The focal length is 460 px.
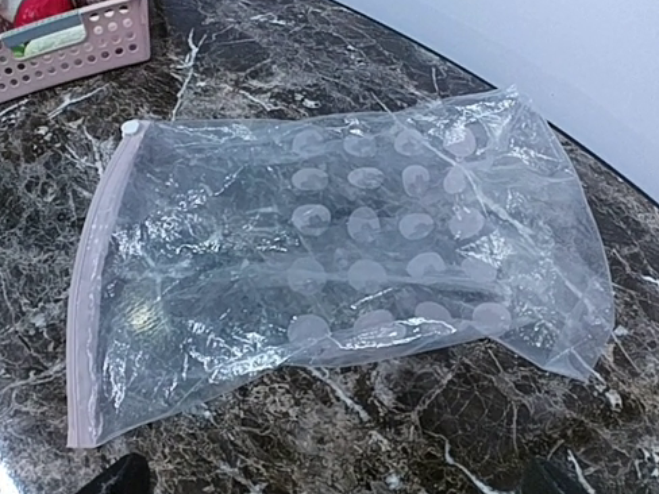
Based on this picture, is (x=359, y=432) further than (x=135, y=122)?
No

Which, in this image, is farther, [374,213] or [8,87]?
[8,87]

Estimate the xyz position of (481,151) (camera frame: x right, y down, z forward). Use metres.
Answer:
(0.127, -0.080, 0.368)

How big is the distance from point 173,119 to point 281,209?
0.142m

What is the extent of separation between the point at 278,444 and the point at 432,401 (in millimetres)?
95

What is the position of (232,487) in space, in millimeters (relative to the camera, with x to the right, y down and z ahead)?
(-53, 132, 227)

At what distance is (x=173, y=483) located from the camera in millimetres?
224

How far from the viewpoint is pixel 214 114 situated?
1.279ft

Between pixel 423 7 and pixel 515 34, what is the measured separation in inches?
4.58

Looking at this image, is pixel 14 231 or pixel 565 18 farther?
pixel 565 18

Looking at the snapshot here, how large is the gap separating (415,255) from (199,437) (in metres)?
0.186

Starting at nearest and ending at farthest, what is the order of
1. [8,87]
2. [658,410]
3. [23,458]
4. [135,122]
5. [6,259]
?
[23,458], [658,410], [6,259], [135,122], [8,87]

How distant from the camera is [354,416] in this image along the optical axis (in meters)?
0.255

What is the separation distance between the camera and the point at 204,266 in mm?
304

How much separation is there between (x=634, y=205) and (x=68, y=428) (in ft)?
1.604

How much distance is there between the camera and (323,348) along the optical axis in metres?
0.277

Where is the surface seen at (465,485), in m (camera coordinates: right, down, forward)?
(0.078, 0.137, 0.235)

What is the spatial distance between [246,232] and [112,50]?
0.841 ft

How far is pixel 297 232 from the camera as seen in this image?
325 mm

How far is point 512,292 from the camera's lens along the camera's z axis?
0.308m

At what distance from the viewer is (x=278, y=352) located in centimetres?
27.4

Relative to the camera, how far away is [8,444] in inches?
8.68

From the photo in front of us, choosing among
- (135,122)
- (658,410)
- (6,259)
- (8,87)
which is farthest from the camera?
(8,87)
